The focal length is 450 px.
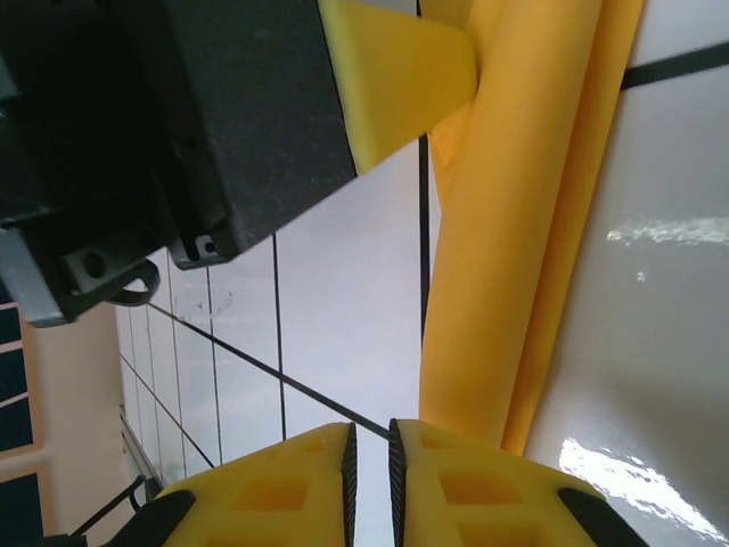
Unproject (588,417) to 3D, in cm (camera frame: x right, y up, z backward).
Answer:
(5.0, -3.1, -9.9)

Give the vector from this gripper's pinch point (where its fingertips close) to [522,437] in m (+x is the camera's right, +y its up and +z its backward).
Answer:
(0.037, -0.005, -0.019)

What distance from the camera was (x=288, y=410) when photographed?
218mm

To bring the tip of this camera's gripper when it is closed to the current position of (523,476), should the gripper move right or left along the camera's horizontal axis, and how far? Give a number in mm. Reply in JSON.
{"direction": "right", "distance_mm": 22}

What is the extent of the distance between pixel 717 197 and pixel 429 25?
65 millimetres

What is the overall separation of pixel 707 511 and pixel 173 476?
0.46 metres

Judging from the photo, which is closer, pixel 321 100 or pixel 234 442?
pixel 321 100

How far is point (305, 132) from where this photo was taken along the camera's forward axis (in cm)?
9.4

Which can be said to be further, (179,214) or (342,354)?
(342,354)

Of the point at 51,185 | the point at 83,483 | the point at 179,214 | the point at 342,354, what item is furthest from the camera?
the point at 83,483

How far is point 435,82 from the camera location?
100 mm

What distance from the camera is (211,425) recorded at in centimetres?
32.0

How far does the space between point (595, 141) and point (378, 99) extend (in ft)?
0.15

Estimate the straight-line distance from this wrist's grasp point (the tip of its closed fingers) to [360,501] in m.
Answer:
0.10

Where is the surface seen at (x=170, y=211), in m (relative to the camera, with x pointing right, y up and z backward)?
(-0.048, 0.016, -0.110)

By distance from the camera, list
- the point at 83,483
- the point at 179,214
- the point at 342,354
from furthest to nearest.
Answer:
the point at 83,483
the point at 342,354
the point at 179,214

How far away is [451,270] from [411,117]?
37 mm

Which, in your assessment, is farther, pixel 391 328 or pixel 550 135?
pixel 391 328

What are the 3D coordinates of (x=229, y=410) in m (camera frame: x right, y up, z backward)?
(-0.086, -0.084, -0.286)

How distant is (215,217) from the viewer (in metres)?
0.11

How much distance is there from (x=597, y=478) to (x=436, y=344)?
1.80 inches

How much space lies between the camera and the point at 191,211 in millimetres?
113

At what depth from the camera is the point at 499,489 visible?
6.9cm

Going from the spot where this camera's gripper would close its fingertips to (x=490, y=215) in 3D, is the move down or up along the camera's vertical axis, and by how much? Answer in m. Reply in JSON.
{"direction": "up", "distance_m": 0.048}

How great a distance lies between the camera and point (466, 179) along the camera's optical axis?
0.345 ft

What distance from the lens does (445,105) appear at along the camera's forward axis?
10.3 cm

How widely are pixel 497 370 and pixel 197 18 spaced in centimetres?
9.9
